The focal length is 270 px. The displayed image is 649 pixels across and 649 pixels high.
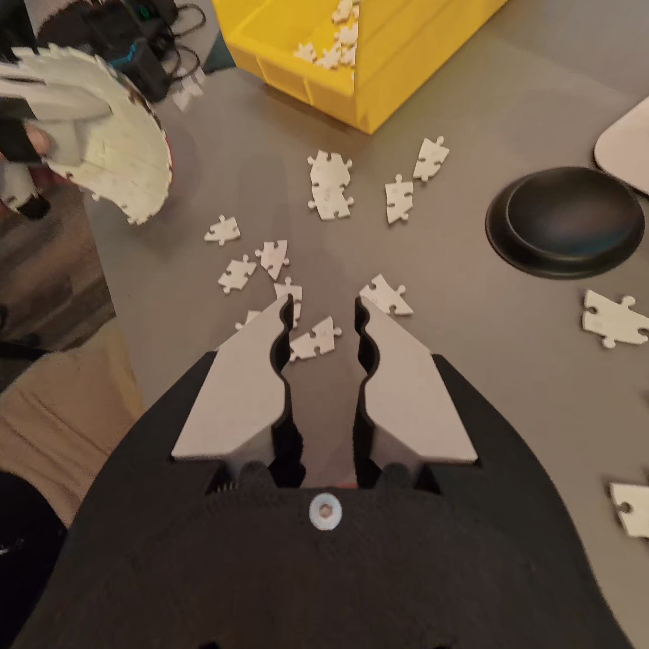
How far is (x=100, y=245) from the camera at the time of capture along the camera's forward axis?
326 mm

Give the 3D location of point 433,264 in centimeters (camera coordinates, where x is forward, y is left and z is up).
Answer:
(21.0, -8.4, 4.6)

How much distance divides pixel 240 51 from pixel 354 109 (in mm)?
169

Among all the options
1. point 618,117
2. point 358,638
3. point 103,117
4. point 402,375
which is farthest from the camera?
point 103,117

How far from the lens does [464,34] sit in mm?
259

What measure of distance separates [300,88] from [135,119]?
0.154 m

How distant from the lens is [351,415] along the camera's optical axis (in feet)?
0.631

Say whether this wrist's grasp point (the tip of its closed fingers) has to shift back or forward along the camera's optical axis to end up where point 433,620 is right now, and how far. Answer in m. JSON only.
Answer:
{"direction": "back", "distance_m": 0.114}

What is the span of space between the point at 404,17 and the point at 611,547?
0.354m

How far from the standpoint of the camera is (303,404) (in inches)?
8.02

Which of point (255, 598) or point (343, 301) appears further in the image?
point (343, 301)

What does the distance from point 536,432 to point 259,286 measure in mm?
227

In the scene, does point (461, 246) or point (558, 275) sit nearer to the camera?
point (558, 275)

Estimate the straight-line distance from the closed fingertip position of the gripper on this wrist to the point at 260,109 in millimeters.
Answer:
308

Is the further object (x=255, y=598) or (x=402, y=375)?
(x=402, y=375)

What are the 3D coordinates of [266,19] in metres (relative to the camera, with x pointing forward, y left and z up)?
(0.303, 0.065, 0.339)

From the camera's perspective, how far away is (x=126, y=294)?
0.290m

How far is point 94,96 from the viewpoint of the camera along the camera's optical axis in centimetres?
23.7

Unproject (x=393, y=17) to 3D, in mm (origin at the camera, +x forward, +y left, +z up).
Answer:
(193, -49, 217)

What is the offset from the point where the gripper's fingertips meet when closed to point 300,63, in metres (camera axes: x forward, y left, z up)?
(0.094, 0.022, 0.221)

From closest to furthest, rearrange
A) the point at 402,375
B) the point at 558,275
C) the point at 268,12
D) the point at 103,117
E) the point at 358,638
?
the point at 358,638 → the point at 402,375 → the point at 558,275 → the point at 103,117 → the point at 268,12

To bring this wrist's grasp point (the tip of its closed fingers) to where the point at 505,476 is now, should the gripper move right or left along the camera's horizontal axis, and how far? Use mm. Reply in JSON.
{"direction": "right", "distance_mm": 39}

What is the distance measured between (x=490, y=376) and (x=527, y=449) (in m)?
0.126

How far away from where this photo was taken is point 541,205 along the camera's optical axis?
189 millimetres

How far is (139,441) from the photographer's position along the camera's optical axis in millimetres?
65

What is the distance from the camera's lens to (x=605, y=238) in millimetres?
171

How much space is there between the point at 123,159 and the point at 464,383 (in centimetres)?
36.1
